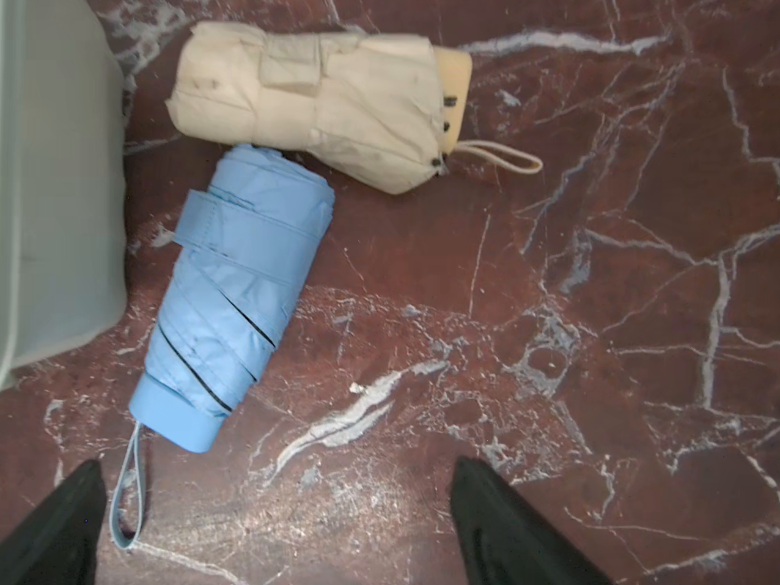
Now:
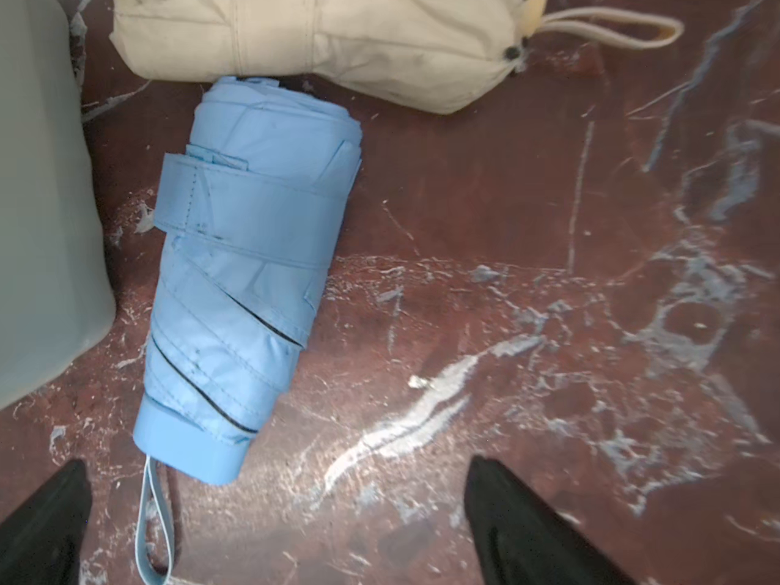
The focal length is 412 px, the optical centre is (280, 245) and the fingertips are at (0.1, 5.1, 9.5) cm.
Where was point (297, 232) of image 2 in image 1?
[283, 258]
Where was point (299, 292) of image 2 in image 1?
[279, 303]
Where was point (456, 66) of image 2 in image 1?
[401, 164]
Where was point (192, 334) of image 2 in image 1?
[193, 326]
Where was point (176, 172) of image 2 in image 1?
[198, 204]
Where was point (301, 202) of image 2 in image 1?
[289, 238]
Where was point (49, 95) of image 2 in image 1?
[109, 134]
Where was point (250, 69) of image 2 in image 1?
[263, 142]
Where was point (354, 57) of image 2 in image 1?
[335, 147]
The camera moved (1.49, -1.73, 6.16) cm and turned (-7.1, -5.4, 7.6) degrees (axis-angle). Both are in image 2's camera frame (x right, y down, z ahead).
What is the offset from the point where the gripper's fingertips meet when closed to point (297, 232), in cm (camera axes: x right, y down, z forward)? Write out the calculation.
Match in image 1: (283, 258)
Lens distortion: small
Without the rotation = (283, 258) rotated by (7.1, 5.4, -7.6) degrees = (320, 204)
Shift in y = 204 - 232 = -28 px
Pixels from centre = 204 - 245 = -41 px
Depth = (focal length × move down - pixels from centre × move ahead) / shift = (412 × (-1.73) - (-41) × 6.16) / (-28) = (-712.76 - (-252.56)) / (-28) = -460.2 / (-28) = 16.4 cm
Right of the camera = (x - centre x) × depth / focal length = (297 - 280) × 16.4 / 412 = 0.7 cm
Down from the camera = (y - centre y) × depth / focal length = (232 - 245) × 16.4 / 412 = -0.5 cm
From the fingertips = (right, down, depth) - fingertips = (0.7, -0.5, 16.4) - (0.1, 5.1, 9.5) = (0.6, -5.6, 6.9) cm
If I closed now, would that point be between the fingertips? no
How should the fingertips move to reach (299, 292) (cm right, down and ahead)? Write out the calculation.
Match in image 1: (279, 303)
Lens distortion: small
Without the rotation = (279, 303) rotated by (7.1, 5.4, -7.6) degrees = (322, 249)
Shift in y = 249 - 292 = -43 px
Pixels from centre = 249 - 245 = 4 px
Depth = (focal length × move down - pixels from centre × move ahead) / shift = (412 × (-1.73) - 4 × 6.16) / (-43) = (-712.76 - 24.64) / (-43) = -737.4 / (-43) = 17.1 cm
Right of the camera ≈ 0.8 cm
Down from the camera ≈ 1.8 cm
From the fingertips = (right, down, depth) - fingertips = (0.8, 1.8, 17.1) - (0.1, 5.1, 9.5) = (0.7, -3.3, 7.6) cm
If I closed now, would that point be between the fingertips? no
